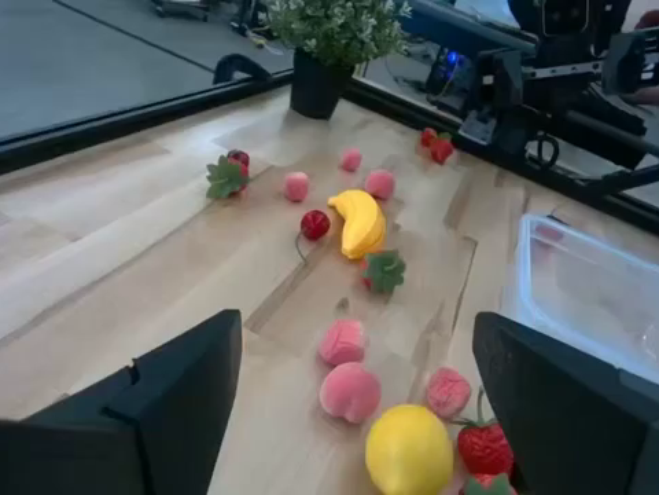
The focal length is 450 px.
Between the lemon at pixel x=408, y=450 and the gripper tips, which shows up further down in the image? the lemon at pixel x=408, y=450
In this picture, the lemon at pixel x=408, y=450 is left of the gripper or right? right
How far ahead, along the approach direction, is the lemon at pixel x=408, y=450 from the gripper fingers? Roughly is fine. 56 mm
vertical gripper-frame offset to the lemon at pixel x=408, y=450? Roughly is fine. 92 mm down
